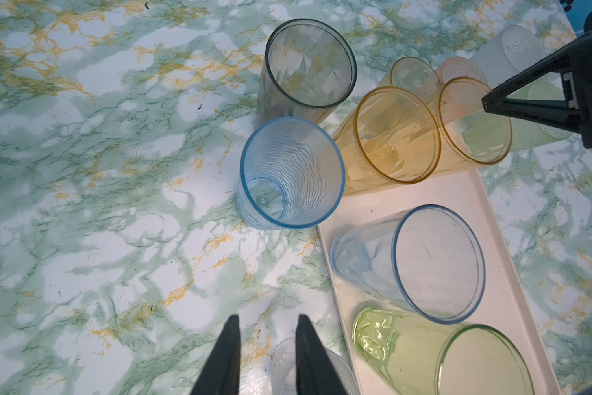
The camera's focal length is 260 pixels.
Say the depth of the frosted blue tumbler near 291,188. (in mm) Reply in plain English.
Approximately 317 mm.
Would the gripper have to move left or right to meet the frosted blue tumbler near 291,188? Reply in plain English.
Right.
